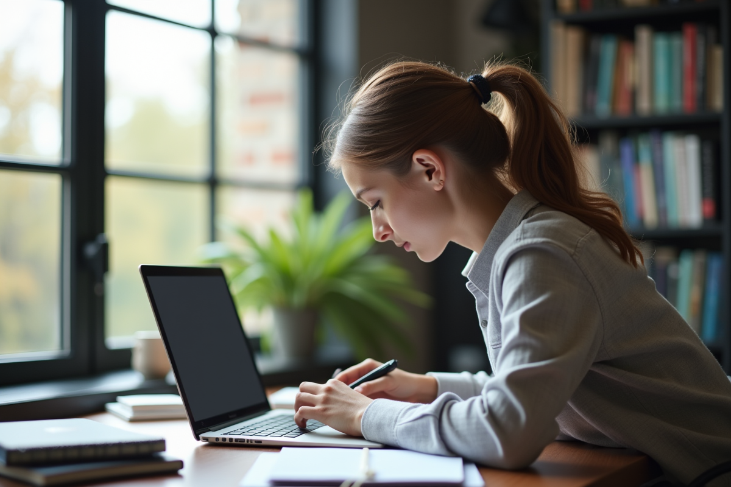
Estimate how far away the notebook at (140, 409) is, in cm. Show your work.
Edges: (106, 409), (184, 405)
True size ≈ 15.7 cm
Apparent size = √((184 − 106)² + (409 − 405)²) = 78 px
Focal length ≈ 720 px
Depth = focal length × true size ÷ apparent size = 720 × 15.7 ÷ 78 = 144.9 cm
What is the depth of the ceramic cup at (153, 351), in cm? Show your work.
Edges: (151, 330), (151, 379)
True size ≈ 12.0 cm
Apparent size = 379 − 330 = 49 px
Depth = focal length × true size ÷ apparent size = 720 × 12.0 ÷ 49 = 176.3 cm
